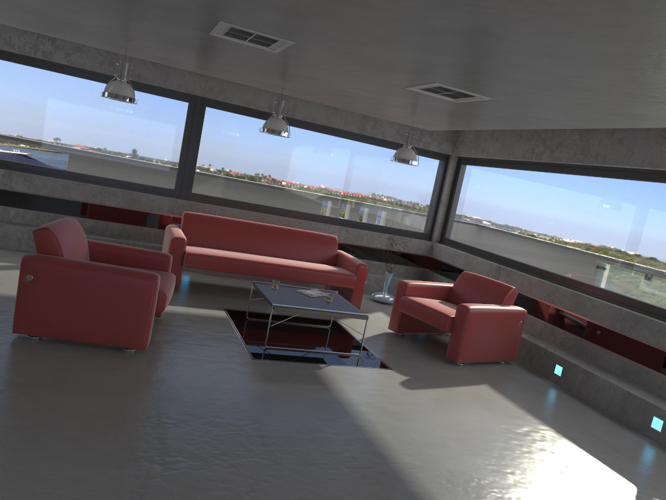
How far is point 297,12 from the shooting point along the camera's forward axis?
11.4 feet

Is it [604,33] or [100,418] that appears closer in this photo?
[604,33]

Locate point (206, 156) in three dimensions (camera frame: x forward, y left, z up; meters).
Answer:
(8.49, 1.86, 1.37)

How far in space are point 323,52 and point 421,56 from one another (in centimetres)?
86

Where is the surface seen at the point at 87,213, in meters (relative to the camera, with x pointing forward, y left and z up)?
(7.95, 3.38, 0.50)

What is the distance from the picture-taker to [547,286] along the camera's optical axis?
7.18 metres

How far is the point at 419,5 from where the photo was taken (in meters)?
2.88

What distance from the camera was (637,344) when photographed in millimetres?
5882

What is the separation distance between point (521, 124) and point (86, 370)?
185 inches

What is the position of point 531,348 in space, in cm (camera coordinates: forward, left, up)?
(675, -232, -115)

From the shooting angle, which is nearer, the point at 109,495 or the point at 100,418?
the point at 109,495

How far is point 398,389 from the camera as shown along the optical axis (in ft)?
16.8

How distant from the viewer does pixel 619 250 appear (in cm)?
648

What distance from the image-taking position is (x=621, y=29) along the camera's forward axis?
2643 millimetres

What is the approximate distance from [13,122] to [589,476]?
25.2 feet

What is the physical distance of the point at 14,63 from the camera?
24.5 feet

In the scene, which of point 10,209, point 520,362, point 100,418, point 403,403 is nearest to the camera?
point 100,418

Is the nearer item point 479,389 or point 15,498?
point 15,498

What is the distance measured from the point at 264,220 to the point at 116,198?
2.13m

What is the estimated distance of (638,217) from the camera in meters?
6.31

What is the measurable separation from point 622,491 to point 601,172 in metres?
3.99

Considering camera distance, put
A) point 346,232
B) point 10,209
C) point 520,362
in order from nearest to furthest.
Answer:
point 520,362 → point 10,209 → point 346,232

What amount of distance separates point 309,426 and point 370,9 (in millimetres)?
2711
